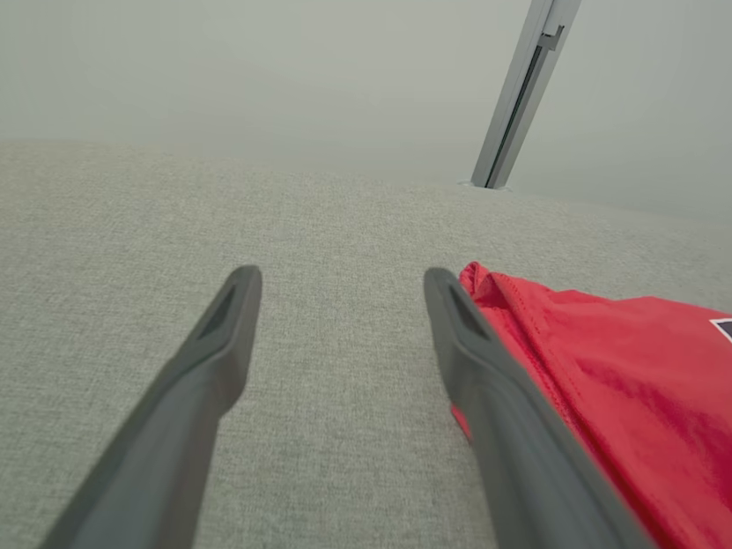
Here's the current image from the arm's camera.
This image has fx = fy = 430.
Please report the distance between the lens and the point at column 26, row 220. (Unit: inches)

That's 10.9 in.

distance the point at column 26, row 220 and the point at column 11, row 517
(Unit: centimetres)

~20.6 cm

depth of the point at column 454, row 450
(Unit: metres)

0.194 m from the camera.

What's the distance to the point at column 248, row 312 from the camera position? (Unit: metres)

It's about 0.091 m away.

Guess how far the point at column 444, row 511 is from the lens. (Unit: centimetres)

Somewhere near 17.4 cm.

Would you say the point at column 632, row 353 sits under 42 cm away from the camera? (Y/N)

Y

